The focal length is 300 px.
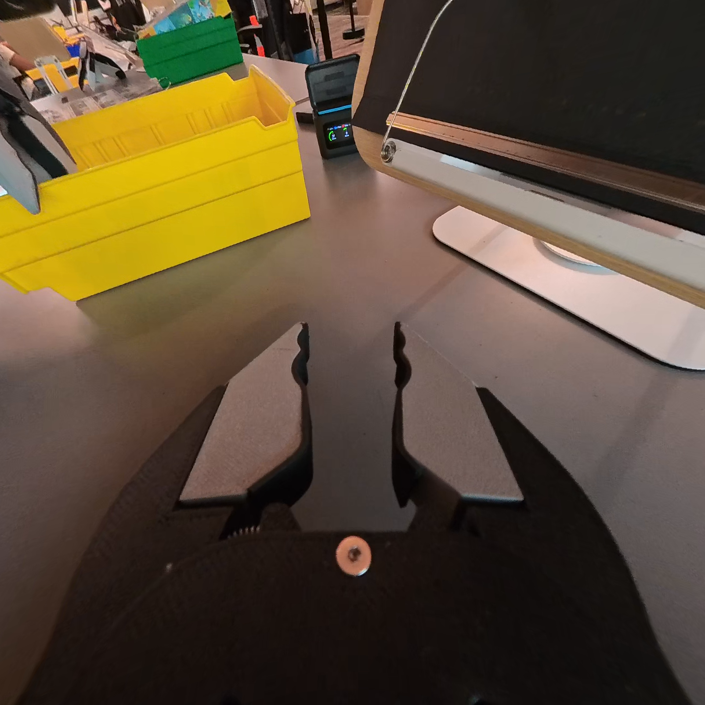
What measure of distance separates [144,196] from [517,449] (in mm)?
333

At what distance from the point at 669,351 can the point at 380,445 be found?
181 millimetres

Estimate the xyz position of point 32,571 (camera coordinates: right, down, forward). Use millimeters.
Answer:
(-175, 120, 162)

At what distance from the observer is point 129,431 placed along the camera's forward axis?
0.21 meters

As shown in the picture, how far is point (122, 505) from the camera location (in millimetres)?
60

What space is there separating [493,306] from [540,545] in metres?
0.19

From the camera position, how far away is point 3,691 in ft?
0.44

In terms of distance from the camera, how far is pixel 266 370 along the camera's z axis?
0.327 feet

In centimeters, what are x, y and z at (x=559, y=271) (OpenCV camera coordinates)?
(15.8, -6.2, 22.6)

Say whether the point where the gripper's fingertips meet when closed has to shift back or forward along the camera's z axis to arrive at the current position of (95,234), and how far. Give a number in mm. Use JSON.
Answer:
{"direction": "forward", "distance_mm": 114}

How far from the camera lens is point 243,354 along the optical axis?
0.23m

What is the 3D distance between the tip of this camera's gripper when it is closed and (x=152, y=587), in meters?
0.12

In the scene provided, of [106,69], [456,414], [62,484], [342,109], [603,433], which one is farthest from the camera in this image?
[106,69]

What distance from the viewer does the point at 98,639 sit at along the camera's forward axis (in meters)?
0.04

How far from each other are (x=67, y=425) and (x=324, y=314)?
205 millimetres

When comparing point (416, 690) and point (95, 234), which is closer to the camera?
point (416, 690)

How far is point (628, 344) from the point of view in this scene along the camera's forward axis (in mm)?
187

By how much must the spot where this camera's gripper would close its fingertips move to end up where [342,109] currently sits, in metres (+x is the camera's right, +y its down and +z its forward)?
(-0.013, -0.294, 0.222)

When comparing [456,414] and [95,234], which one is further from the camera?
[95,234]

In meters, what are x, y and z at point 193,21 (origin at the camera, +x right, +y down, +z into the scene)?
(-0.445, -0.928, 0.829)

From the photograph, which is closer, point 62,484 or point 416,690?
point 416,690

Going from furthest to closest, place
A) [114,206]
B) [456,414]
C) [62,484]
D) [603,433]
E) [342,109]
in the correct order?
[342,109] → [114,206] → [62,484] → [603,433] → [456,414]

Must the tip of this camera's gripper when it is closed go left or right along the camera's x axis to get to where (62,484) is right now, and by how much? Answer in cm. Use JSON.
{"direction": "left", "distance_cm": 18.5}

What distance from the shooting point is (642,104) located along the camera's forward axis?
115mm

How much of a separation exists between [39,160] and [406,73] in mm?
315

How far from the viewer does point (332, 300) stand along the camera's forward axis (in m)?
0.25

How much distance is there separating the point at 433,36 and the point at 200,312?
254 millimetres
